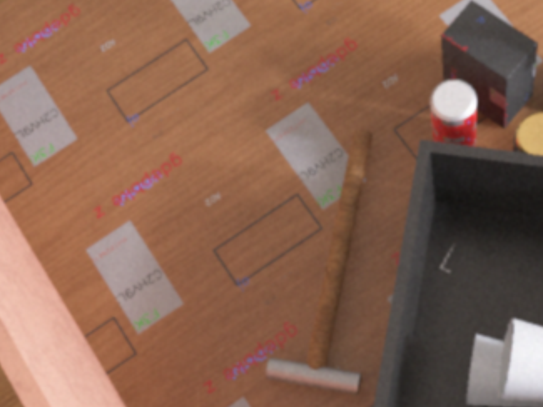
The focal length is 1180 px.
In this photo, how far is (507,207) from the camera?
142.2 cm

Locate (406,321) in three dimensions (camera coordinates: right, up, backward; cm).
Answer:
(15.1, -13.1, -130.7)

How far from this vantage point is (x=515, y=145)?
1.33 meters

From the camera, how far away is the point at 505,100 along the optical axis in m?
1.40

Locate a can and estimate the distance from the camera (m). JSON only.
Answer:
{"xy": [453, 114], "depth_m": 1.350}

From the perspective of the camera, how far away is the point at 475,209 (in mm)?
1444

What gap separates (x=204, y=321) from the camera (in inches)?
57.33

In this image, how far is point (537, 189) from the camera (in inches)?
52.87

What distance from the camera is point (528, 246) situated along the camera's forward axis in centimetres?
141.7

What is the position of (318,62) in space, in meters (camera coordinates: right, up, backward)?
(0.062, 0.186, -1.550)

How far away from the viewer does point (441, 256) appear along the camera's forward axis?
1.43 metres
